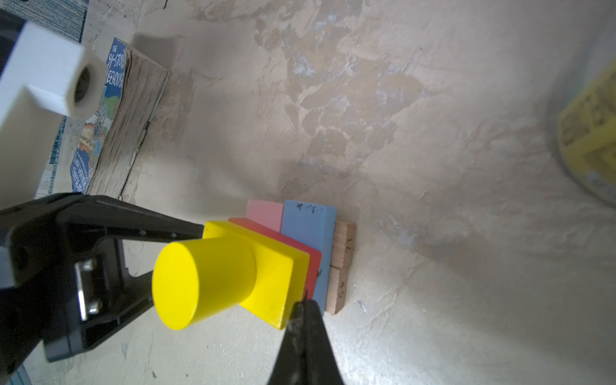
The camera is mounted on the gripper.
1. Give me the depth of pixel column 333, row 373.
63 millimetres.
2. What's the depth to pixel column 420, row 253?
131 millimetres.
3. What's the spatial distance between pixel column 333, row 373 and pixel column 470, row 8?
175 millimetres.
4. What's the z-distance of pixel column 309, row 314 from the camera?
86 millimetres.
